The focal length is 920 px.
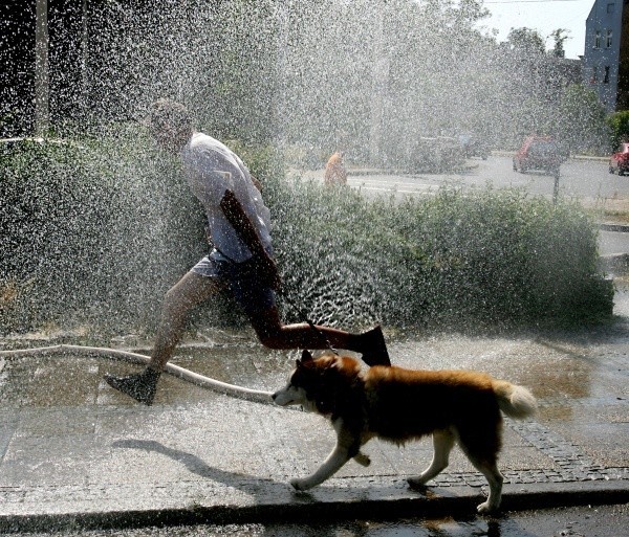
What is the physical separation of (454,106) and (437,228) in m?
23.4

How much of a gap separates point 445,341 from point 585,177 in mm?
29552

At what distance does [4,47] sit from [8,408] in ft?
44.5

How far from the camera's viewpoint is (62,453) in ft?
16.7

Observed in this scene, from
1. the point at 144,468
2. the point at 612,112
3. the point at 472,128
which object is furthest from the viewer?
the point at 612,112

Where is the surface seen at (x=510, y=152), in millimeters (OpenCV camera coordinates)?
(11247, -6694, 52750)

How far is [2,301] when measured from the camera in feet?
26.7

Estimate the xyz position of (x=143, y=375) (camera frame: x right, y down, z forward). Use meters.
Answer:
(-1.08, 0.67, 5.76)

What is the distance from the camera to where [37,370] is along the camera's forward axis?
675cm

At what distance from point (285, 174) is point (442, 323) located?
85.1 inches

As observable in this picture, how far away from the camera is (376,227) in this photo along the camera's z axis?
920 cm

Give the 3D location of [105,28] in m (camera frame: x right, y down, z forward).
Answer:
(-4.10, -4.70, 17.97)

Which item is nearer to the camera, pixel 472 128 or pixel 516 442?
pixel 516 442

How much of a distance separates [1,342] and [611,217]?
15347 millimetres

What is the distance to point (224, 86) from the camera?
11.4 meters

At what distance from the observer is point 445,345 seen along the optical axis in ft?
26.3

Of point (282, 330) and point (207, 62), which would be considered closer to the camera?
point (282, 330)

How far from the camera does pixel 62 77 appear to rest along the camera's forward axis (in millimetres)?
18406

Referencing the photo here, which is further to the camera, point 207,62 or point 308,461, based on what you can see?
point 207,62

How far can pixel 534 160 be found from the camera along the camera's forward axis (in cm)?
3522

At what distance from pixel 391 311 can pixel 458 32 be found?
15.1 m

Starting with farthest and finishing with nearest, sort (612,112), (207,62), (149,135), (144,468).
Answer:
(612,112) > (207,62) > (149,135) > (144,468)

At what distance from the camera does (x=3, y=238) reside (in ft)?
27.6
